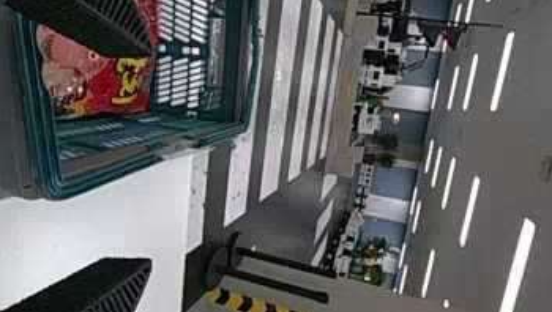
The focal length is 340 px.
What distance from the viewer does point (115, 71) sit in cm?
36.4

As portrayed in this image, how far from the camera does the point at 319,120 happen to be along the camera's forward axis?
17.611 feet

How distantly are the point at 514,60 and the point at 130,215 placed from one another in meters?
6.07

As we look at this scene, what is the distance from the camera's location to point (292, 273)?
3.08 m

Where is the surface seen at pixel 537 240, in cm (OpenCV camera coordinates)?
(263.8, 85.5, 337.3)

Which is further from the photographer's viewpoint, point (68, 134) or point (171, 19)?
point (171, 19)

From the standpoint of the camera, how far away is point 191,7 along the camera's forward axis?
17.77 inches

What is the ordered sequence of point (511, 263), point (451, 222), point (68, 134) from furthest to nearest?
point (451, 222) > point (511, 263) > point (68, 134)

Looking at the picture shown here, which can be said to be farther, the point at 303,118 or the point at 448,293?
the point at 448,293

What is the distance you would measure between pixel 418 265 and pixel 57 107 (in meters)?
10.83

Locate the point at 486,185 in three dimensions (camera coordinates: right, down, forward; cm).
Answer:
(332.2, 46.2, 530.3)

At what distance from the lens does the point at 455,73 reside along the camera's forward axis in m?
9.79

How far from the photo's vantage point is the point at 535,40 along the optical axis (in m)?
4.38

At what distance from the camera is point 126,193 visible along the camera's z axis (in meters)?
0.50

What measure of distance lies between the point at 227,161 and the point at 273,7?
135.0 cm

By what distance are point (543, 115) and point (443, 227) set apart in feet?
14.66

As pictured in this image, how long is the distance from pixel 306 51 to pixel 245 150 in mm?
1800

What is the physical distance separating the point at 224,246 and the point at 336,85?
4422mm

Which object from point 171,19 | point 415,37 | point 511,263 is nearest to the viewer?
point 171,19

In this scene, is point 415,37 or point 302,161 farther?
point 415,37

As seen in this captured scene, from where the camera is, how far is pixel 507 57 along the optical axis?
535.1cm

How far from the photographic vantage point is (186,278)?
7.436 feet

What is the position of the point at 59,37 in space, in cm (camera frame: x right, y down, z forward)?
(-18.8, -10.3, 29.7)
